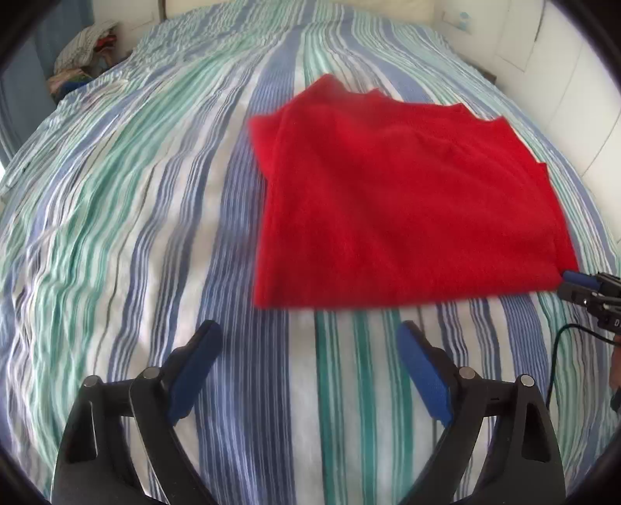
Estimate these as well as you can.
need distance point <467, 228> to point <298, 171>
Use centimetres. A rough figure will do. 12
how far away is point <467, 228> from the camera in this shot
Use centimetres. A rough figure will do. 14
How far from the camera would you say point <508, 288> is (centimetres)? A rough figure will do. 13
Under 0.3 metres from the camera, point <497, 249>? yes
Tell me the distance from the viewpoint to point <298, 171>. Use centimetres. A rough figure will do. 15
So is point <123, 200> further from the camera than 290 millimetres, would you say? no
